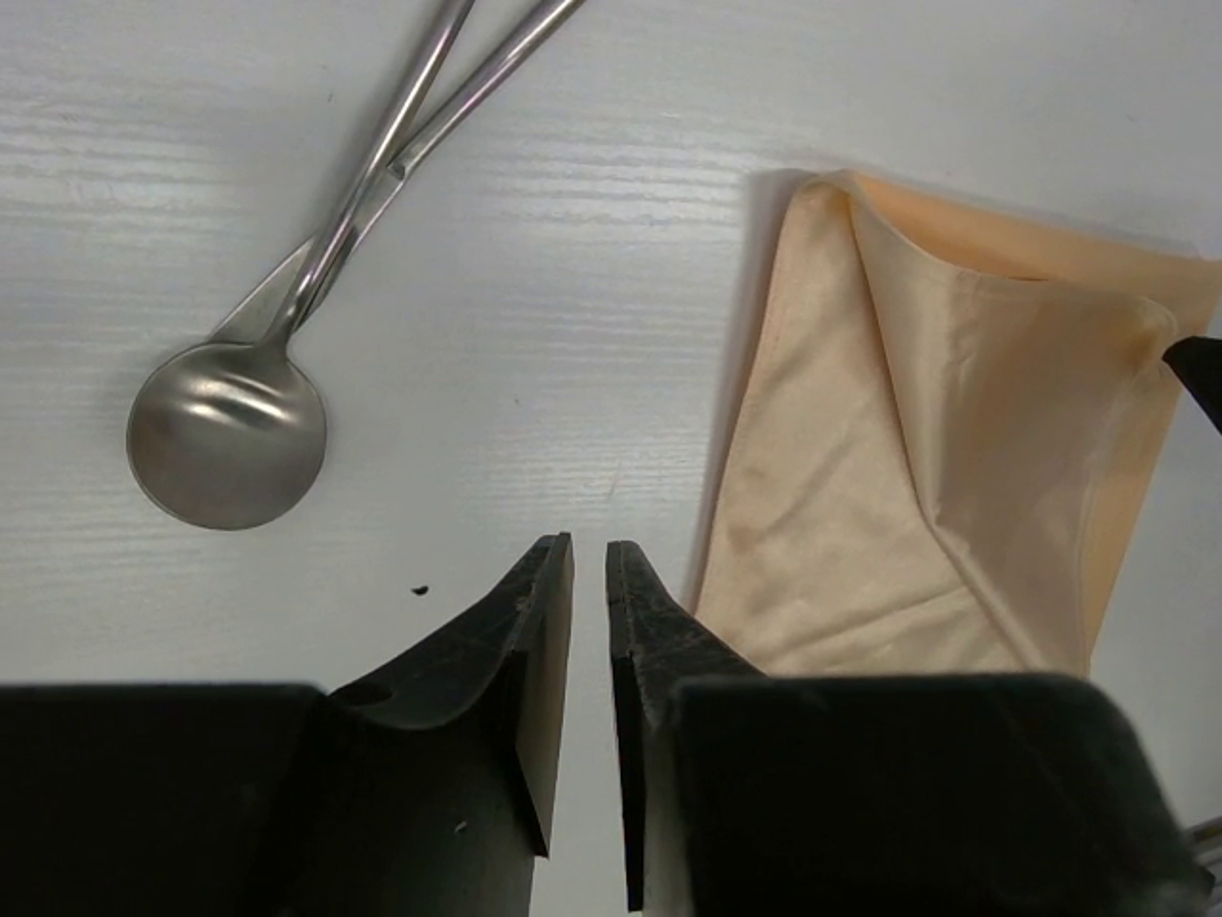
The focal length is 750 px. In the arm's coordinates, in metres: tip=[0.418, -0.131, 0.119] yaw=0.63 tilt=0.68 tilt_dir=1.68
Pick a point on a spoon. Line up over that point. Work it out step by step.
Spoon: pixel (226, 436)
Where the gripper would land: (475, 427)
Gap right in the picture ≈ -0.072 m
Gap up in the picture ≈ 0.009 m
Picture right, in the arm's axes = (cos(yaw), sin(yaw)) = (cos(0.63), sin(0.63)) = (0.808, 0.589)
Picture up, in the arm's axes = (-sin(yaw), cos(yaw)) = (-0.589, 0.808)
Move = gap right · picture right + gap up · picture up = -0.072 · (0.808, 0.589) + 0.009 · (-0.589, 0.808) = (-0.063, -0.035) m
Target = tip + move = (0.418, -0.131) + (-0.063, -0.035) = (0.355, -0.166) m
Distance to move = √((-0.063)² + (-0.035)²) = 0.072 m
Lined up before moving (within 0.02 m)? 0.072 ≥ 0.02, so no
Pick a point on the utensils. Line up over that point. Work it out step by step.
Utensils: pixel (382, 170)
Where the gripper would land: (475, 427)
Gap right in the picture ≈ -0.022 m
Gap up in the picture ≈ 0.078 m
Picture right, in the arm's axes = (cos(yaw), sin(yaw)) = (cos(0.63), sin(0.63)) = (0.808, 0.589)
Picture up, in the arm's axes = (-sin(yaw), cos(yaw)) = (-0.589, 0.808)
Move = gap right · picture right + gap up · picture up = -0.022 · (0.808, 0.589) + 0.078 · (-0.589, 0.808) = (-0.064, 0.050) m
Target = tip + move = (0.418, -0.131) + (-0.064, 0.050) = (0.354, -0.081) m
Distance to move = √((-0.064)² + 0.050²) = 0.081 m
Lined up before moving (within 0.02 m)? 0.081 ≥ 0.02, so no
